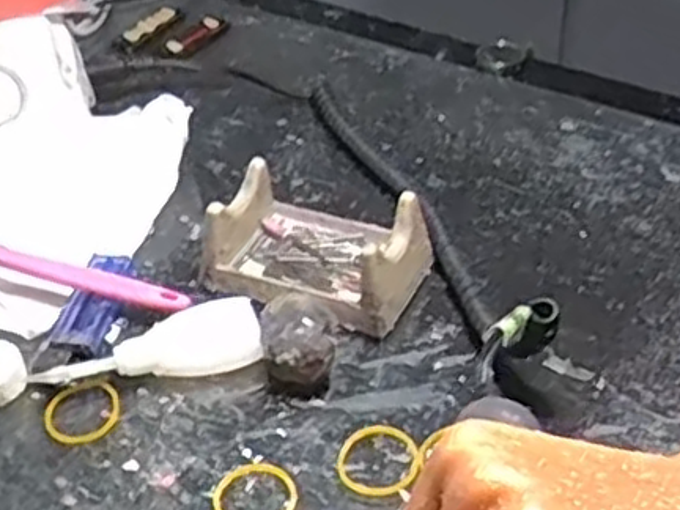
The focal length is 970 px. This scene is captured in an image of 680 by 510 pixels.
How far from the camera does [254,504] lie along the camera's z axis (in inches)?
14.73

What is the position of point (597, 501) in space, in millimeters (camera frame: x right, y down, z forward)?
(46, 44, 174)

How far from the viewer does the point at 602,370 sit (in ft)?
1.373

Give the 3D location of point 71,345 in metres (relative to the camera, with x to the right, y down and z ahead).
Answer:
(-0.121, 0.041, 0.431)

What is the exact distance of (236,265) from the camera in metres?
0.483

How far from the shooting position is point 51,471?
1.282ft

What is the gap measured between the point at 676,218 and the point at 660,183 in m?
0.029

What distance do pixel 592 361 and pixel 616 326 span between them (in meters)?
0.027

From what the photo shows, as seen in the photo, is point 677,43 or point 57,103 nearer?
point 57,103

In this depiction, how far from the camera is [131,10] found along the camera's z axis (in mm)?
719

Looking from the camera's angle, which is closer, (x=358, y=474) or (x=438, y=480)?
(x=438, y=480)

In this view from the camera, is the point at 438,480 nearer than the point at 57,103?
Yes

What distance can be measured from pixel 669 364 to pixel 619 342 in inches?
0.91

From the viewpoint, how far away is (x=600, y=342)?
43.3cm

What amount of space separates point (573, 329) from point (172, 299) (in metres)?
0.183

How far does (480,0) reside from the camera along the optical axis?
91.3 cm

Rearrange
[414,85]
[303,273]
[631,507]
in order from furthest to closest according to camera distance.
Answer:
[414,85] > [303,273] > [631,507]

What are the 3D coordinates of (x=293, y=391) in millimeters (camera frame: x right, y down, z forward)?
(-20, 59, 417)

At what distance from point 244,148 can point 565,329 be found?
0.225m

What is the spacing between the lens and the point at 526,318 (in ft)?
1.228

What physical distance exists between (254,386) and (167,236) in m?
0.125

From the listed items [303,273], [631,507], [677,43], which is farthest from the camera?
[677,43]

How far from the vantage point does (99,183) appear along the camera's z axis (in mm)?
514
